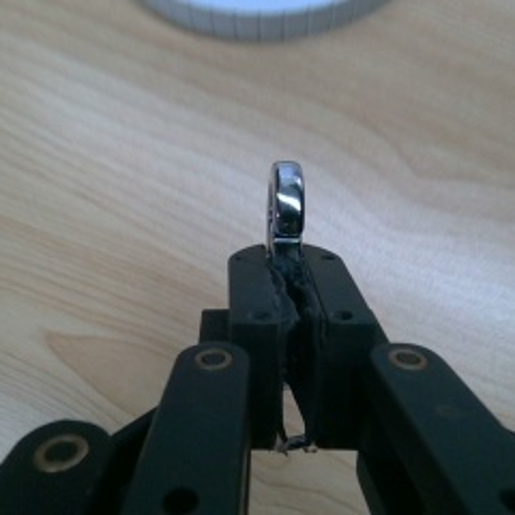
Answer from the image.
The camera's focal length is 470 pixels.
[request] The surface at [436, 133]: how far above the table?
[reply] roughly 0.000 meters
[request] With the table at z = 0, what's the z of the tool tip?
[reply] roughly 0.067 meters
